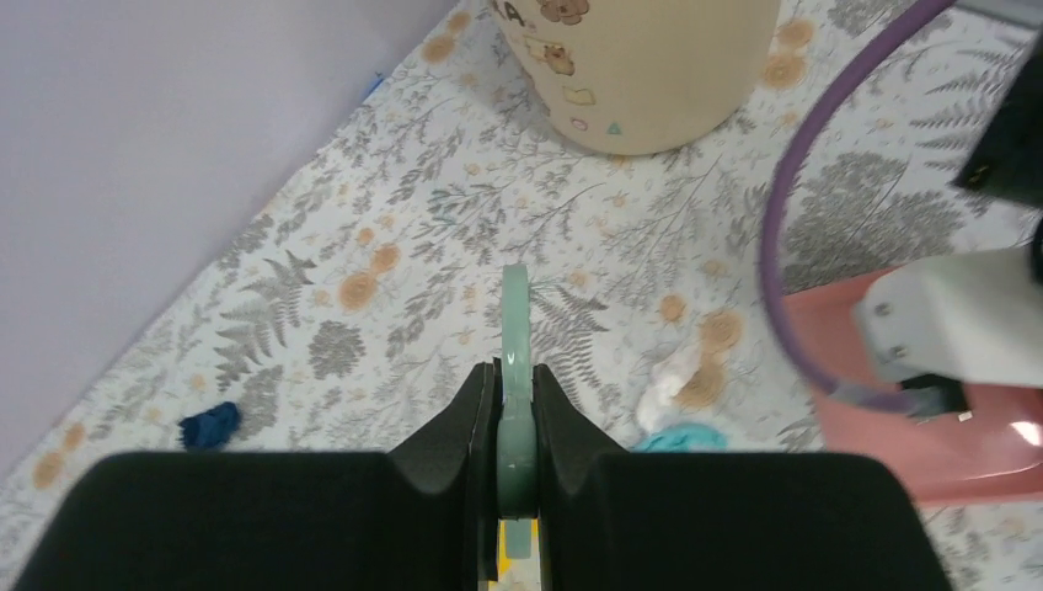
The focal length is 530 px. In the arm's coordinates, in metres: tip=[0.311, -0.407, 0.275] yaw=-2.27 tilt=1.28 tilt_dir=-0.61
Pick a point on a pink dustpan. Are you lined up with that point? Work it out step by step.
Pink dustpan: pixel (968, 461)
Where the gripper would land, going straight down: (621, 460)
Error right in the image ≈ 0.210 m
Error up in the image ≈ -0.006 m
Image right, in the arm's axes = (cos(yaw), sin(yaw)) = (cos(-2.27), sin(-2.27)) = (-0.644, -0.765)
Image up, in the arm's axes = (-sin(yaw), cos(yaw)) = (0.765, -0.644)
Move = error right × image right + error up × image up = 0.210 × (-0.644, -0.765) + (-0.006) × (0.765, -0.644) = (-0.140, -0.157) m
Goal = tip + move = (0.311, -0.407) + (-0.140, -0.157) = (0.171, -0.564) m
Distance to move = √((-0.140)² + (-0.157)²) = 0.210 m
Lined up (within 0.02 m)? 0.210 ≥ 0.02, so no
